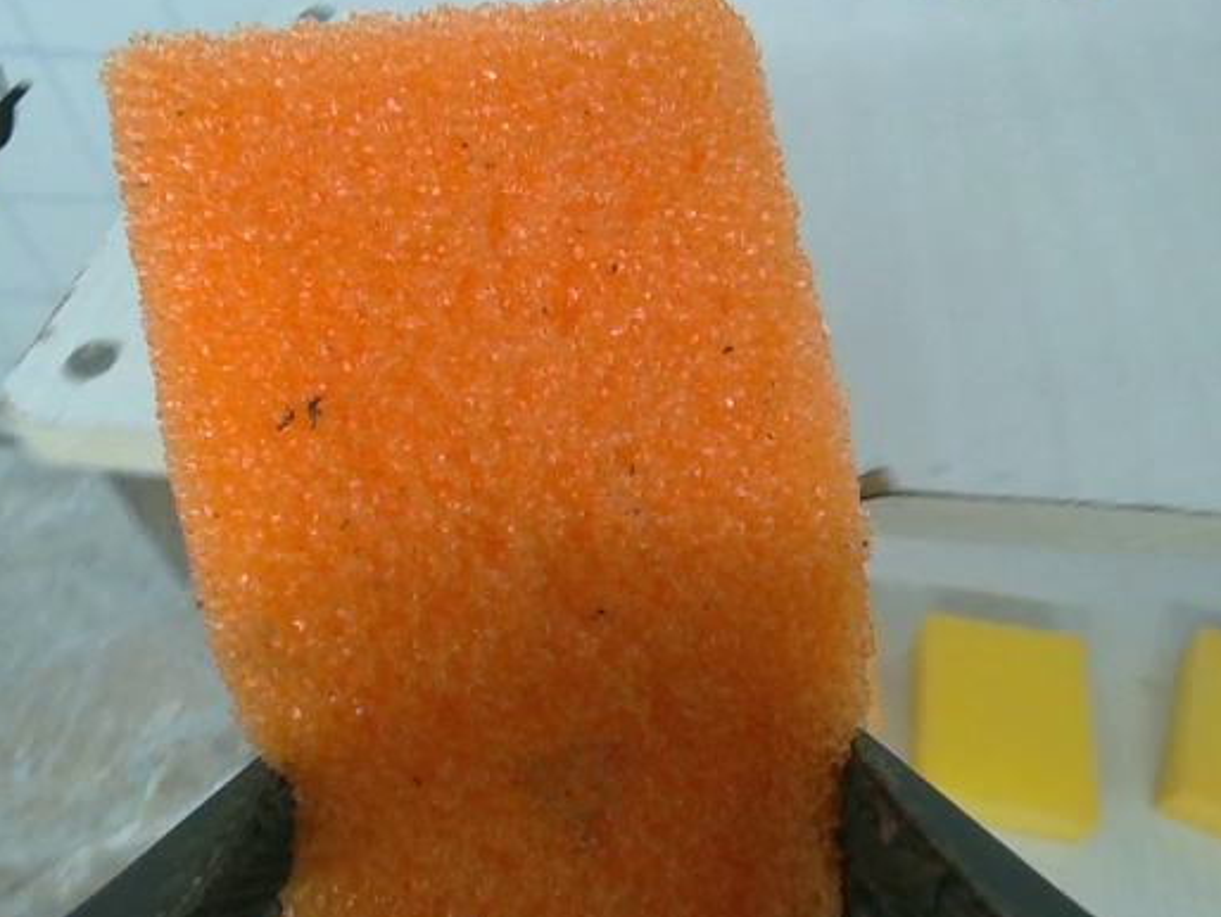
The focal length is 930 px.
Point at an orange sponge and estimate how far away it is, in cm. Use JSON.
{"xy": [500, 464], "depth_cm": 8.7}
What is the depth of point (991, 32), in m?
0.268
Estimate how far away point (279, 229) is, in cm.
9.1
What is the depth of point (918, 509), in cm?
17.4
